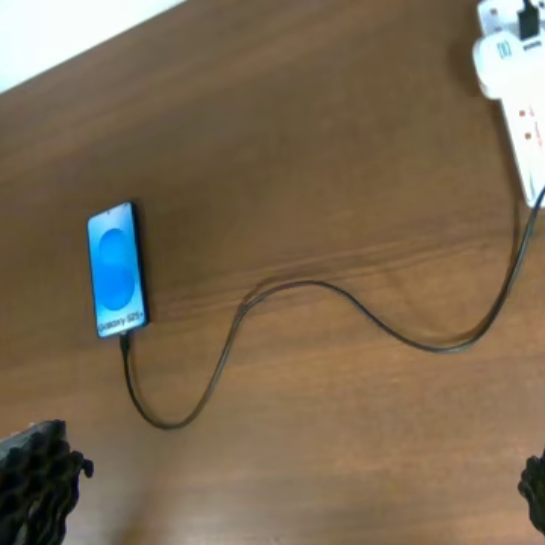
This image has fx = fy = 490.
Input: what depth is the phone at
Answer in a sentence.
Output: The camera is separated from the phone by 58.8 cm.
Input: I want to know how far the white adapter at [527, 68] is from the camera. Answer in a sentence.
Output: The z-distance from the camera to the white adapter at [527, 68] is 41.4 cm.
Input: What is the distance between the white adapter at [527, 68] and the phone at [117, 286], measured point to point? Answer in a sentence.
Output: A straight line from the white adapter at [527, 68] to the phone at [117, 286] would be 48.9 cm long.
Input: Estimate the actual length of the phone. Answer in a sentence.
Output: End to end, the phone spans about 15.6 cm.
